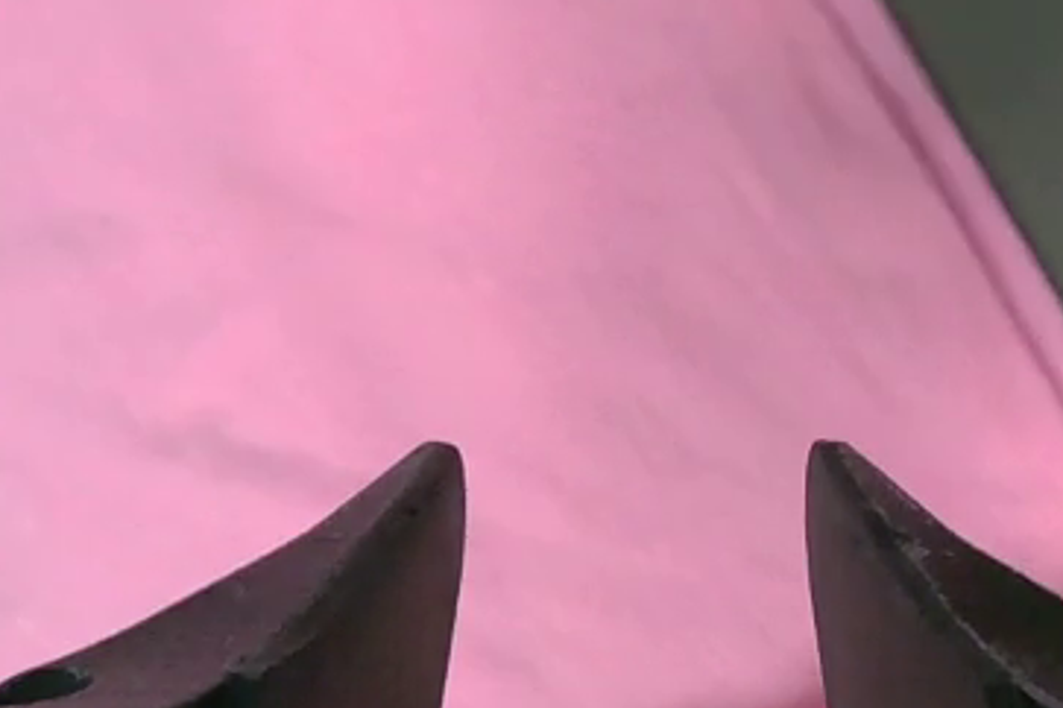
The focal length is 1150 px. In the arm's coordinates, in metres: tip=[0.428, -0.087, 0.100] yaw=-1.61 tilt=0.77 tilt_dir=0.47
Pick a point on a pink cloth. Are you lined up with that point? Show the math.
Pink cloth: at (431, 74)
Spot straight below the gripper: (821, 330)
Offset right in the image ≈ -0.087 m
Offset up in the image ≈ 0.048 m
Image right, in the arm's axes = (cos(yaw), sin(yaw)) = (cos(-1.61), sin(-1.61)) = (-0.039, -0.999)
Image up, in the arm's axes = (-sin(yaw), cos(yaw)) = (0.999, -0.039)
Move = offset right × image right + offset up × image up = -0.087 × (-0.039, -0.999) + 0.048 × (0.999, -0.039) = (0.051, 0.085) m
New position = tip + move = (0.428, -0.087) + (0.051, 0.085) = (0.479, -0.002) m
Distance to move = √(0.051² + 0.085²) = 0.099 m
Lined up (within 0.02 m)? 0.099 ≥ 0.02, so no
